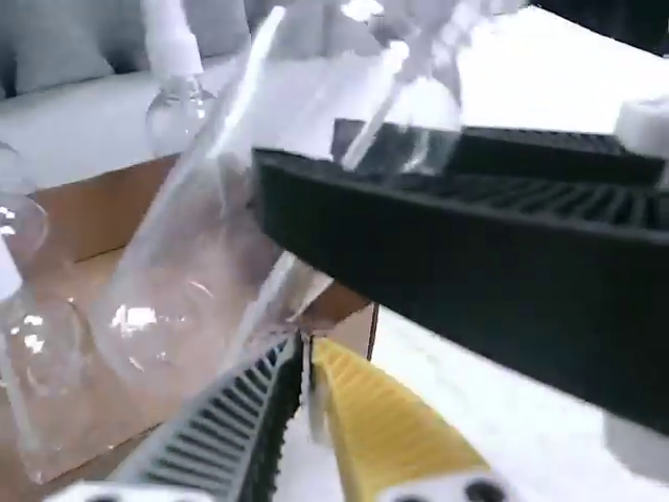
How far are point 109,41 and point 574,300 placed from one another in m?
0.395

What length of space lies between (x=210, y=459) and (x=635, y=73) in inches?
19.04

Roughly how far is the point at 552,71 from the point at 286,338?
39.3cm

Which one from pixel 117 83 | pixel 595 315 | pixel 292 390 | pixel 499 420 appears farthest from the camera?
pixel 117 83

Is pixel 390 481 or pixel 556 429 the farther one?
pixel 556 429

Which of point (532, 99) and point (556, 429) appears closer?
point (556, 429)

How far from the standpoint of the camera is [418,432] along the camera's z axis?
9.2 centimetres

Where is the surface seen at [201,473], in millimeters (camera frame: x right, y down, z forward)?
(-21, 39, 81)

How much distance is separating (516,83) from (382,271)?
1.277 ft

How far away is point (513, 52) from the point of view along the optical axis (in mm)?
431

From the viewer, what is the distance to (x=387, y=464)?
0.275 feet

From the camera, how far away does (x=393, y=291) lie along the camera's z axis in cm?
6.1

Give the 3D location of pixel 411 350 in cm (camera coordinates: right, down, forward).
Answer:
(4.1, 4.9, 22.4)

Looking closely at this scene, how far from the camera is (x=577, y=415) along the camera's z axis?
21.2cm

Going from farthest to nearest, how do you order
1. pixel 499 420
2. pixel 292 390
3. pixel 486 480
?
1. pixel 499 420
2. pixel 292 390
3. pixel 486 480

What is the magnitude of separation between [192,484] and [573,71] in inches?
17.72

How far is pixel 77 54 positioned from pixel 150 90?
55 mm

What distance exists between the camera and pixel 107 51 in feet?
1.186

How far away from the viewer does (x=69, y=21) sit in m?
0.337

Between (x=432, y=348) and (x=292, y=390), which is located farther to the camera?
(x=432, y=348)

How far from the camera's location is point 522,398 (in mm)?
215

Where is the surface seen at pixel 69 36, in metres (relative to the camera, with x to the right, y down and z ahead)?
(-0.183, -0.152, 0.343)

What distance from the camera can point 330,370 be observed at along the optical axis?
4.38 inches
